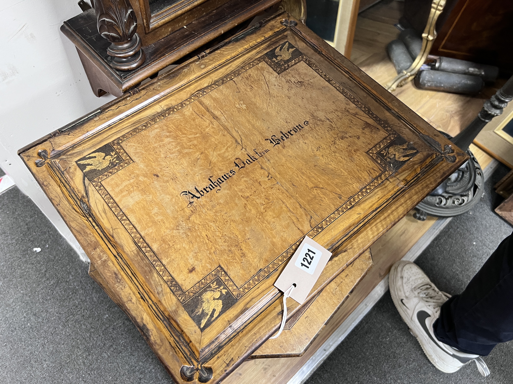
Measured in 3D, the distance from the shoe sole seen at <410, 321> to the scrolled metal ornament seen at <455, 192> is 30.3 centimetres.
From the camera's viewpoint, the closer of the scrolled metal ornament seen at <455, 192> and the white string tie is the white string tie.
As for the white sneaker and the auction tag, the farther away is the white sneaker.
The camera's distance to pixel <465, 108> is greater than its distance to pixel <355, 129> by 52.0 centimetres.
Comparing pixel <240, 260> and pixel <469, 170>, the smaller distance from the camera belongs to pixel <240, 260>.
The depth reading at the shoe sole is 106.2 centimetres.
